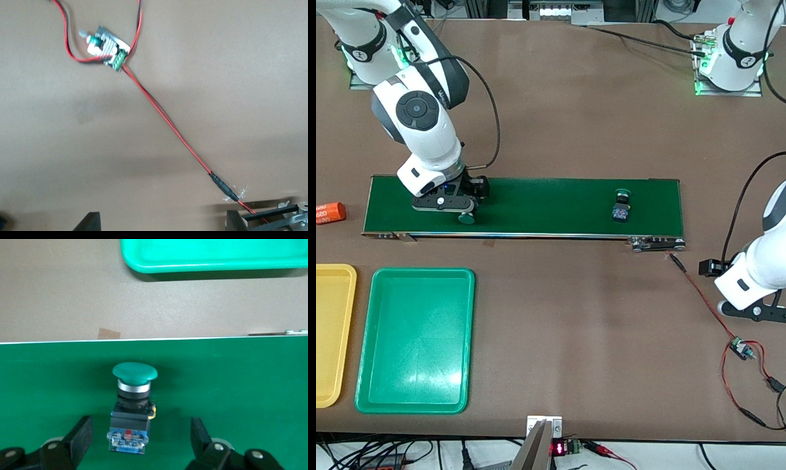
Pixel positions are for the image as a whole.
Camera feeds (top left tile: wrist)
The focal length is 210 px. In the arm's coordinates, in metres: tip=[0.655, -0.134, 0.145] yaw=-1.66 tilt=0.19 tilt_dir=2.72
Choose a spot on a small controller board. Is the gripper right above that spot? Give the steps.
Small controller board: at (107, 46)
Where the gripper would land: (177, 149)
Error right in the picture ≈ -0.085 m
Error up in the picture ≈ 0.142 m
Picture right, in the arm's axes = (cos(yaw), sin(yaw)) = (cos(-1.66), sin(-1.66)) = (-0.089, -0.996)
Picture up, in the arm's axes = (-sin(yaw), cos(yaw)) = (0.996, -0.089)
Move = error right × picture right + error up × picture up = -0.085 × (-0.089, -0.996) + 0.142 × (0.996, -0.089) = (0.149, 0.072) m
New position = tip + move = (0.655, -0.134) + (0.149, 0.072) = (0.804, -0.062) m
Length of the move = √(0.149² + 0.072²) = 0.165 m
Lined up (within 0.02 m)? 0.165 ≥ 0.02, so no
